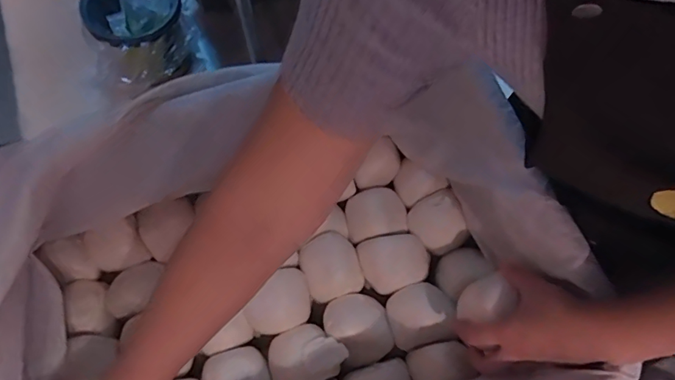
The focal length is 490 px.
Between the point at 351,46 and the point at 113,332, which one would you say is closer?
the point at 351,46

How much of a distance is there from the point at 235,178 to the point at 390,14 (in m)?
0.153

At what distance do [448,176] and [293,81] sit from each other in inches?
15.19

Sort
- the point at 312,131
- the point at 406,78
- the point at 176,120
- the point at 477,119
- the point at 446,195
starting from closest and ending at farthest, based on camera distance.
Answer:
1. the point at 406,78
2. the point at 312,131
3. the point at 176,120
4. the point at 477,119
5. the point at 446,195

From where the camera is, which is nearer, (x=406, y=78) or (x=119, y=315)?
(x=406, y=78)

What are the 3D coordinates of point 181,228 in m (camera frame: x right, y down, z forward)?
(-0.216, 0.053, 0.675)

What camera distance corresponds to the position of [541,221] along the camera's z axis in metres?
0.504

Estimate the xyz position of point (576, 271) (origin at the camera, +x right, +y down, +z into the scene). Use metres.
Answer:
(0.231, 0.079, 0.473)

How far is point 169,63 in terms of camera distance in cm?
149.0

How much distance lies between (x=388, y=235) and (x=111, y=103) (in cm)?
111.7

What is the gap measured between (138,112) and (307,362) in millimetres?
338

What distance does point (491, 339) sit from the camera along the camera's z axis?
51.1 centimetres

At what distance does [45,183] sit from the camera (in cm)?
47.5

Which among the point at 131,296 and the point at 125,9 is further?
the point at 125,9

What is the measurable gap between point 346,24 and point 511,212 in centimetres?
35.2

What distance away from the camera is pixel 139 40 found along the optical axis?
139.0cm

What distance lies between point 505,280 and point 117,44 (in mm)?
1269

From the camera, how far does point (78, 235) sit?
0.619 meters

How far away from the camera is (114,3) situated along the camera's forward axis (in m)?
1.482

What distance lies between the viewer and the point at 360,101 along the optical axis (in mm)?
303

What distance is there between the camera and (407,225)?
670 millimetres

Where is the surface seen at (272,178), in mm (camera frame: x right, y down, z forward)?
(-46, -8, 348)

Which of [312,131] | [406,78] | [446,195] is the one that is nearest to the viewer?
[406,78]
